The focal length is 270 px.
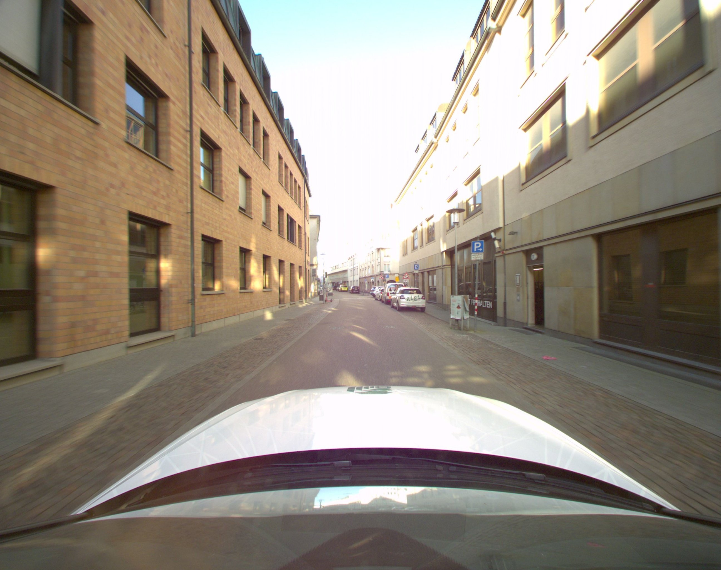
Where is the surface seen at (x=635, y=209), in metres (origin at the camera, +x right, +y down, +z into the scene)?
(5.56, -1.51, 5.55)

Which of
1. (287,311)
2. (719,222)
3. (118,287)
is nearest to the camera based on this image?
(719,222)

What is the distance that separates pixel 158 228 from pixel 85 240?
2.66 metres

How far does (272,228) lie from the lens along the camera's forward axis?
57.0ft

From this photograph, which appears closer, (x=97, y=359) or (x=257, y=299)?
(x=97, y=359)

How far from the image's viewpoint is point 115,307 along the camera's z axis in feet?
20.2

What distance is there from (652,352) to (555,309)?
2775 mm

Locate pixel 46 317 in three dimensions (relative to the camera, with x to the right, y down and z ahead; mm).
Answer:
(-5964, 640, 5043)

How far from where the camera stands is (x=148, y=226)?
804 centimetres

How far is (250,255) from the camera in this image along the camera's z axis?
14.1m

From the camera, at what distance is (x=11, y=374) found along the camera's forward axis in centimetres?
427

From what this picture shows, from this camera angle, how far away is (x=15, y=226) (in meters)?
5.02

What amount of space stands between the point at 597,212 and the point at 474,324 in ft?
19.4

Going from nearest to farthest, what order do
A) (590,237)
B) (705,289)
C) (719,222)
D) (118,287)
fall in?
(719,222) → (705,289) → (118,287) → (590,237)

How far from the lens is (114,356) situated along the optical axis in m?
6.12

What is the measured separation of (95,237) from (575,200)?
11.5 metres

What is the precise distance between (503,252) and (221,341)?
10725 mm

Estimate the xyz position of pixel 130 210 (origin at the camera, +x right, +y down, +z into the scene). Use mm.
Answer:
(-5751, -1760, 6598)

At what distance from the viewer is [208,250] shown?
11.0m

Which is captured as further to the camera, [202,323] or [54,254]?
[202,323]

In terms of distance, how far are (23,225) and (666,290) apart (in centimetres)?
1238

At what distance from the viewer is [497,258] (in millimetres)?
11581

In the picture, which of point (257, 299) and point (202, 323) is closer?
point (202, 323)
